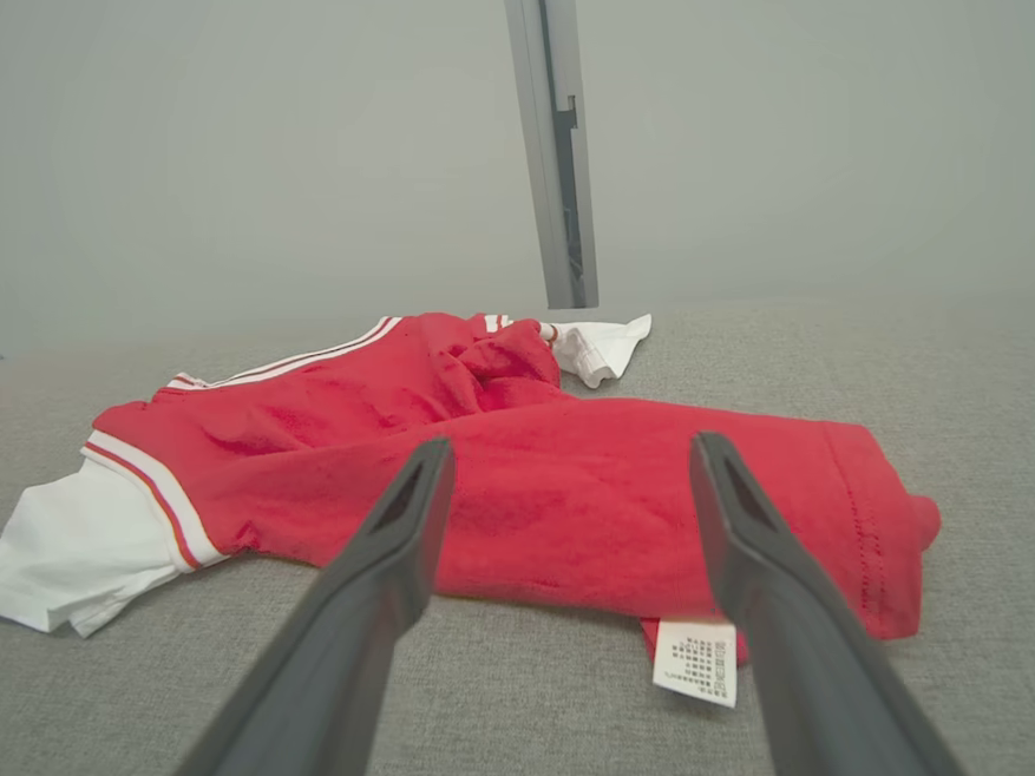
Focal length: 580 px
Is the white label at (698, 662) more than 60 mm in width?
No
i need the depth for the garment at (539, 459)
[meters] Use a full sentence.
From the lens, the garment at (539, 459) is about 0.240 m away.
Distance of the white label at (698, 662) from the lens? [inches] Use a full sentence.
The distance from the camera to the white label at (698, 662) is 7.2 in.
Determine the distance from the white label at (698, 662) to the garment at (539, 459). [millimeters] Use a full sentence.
The vector from the white label at (698, 662) to the garment at (539, 459) has a length of 96 mm.
